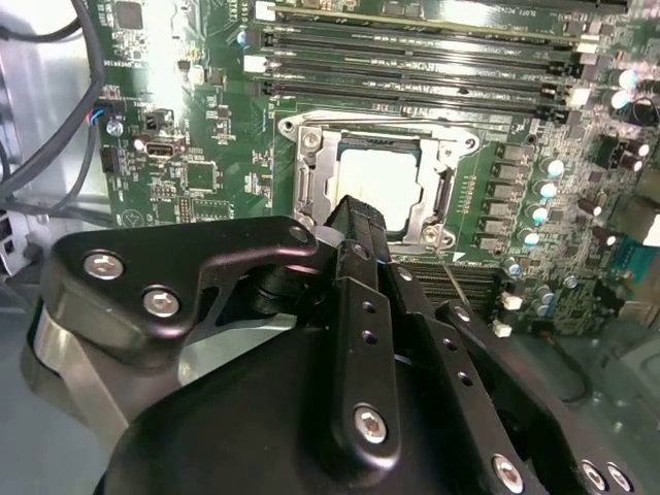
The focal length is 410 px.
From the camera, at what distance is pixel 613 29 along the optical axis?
190 millimetres

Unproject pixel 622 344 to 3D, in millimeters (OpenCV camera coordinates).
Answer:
(167, 57, 230)

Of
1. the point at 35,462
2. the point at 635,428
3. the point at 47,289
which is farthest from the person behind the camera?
the point at 635,428

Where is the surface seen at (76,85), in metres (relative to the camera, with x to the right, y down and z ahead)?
(-0.132, -0.084, 0.212)

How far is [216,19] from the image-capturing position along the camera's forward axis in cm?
18.8

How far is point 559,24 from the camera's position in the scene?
18.8 centimetres

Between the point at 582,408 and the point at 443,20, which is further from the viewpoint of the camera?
the point at 582,408

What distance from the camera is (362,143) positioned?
21.0 centimetres

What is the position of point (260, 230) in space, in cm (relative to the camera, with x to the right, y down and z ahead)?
(-1.8, -0.4, 10.7)

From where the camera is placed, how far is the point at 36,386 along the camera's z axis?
0.260 ft

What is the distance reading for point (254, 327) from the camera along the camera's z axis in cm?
11.0

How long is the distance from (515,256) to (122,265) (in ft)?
0.740

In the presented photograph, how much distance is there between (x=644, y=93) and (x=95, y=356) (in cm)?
25.6

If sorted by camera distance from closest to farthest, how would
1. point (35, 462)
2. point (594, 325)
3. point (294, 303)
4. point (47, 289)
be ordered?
1. point (47, 289)
2. point (294, 303)
3. point (35, 462)
4. point (594, 325)

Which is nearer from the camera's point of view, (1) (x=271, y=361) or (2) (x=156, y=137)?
(1) (x=271, y=361)

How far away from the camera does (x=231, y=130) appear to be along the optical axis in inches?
8.27

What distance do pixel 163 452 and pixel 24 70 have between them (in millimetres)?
236

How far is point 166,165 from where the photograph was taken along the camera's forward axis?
218 mm

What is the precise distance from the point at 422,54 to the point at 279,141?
81 mm

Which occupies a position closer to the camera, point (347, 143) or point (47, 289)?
point (47, 289)

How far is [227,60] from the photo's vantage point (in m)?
0.196

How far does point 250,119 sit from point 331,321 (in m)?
0.147
